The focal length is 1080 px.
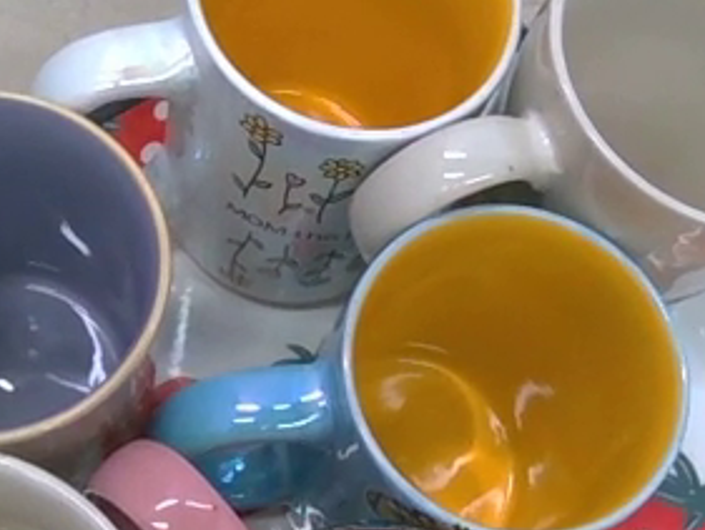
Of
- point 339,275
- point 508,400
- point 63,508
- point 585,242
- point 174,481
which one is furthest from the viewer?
point 339,275

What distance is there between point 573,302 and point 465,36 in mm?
80

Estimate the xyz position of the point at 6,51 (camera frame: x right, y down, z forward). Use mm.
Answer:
(-126, -76, 394)

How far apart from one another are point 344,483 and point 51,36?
222mm

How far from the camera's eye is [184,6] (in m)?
0.27

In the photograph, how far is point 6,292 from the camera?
0.34 m

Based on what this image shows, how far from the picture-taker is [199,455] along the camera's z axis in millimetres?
260

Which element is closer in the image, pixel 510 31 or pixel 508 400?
pixel 510 31

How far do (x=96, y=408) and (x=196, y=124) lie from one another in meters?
0.10

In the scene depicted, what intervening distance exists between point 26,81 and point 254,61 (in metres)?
0.10

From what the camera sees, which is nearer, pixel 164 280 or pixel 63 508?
pixel 63 508

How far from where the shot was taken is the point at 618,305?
275mm

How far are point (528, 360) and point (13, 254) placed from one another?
154 millimetres

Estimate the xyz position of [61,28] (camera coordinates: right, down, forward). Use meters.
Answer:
(-0.108, -0.086, 0.402)

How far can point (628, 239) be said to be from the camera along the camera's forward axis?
0.892ft

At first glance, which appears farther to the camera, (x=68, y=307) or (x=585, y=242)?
(x=68, y=307)

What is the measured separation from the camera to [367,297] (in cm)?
25.9

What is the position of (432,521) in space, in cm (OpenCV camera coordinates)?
(1.8, 5.7, 23.8)

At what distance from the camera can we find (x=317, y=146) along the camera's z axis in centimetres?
27.0

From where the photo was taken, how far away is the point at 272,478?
28.1 cm

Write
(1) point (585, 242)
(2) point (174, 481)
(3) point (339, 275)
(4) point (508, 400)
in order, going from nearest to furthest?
(2) point (174, 481), (1) point (585, 242), (4) point (508, 400), (3) point (339, 275)

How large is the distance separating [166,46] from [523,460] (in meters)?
0.15

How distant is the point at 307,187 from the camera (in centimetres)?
29.0
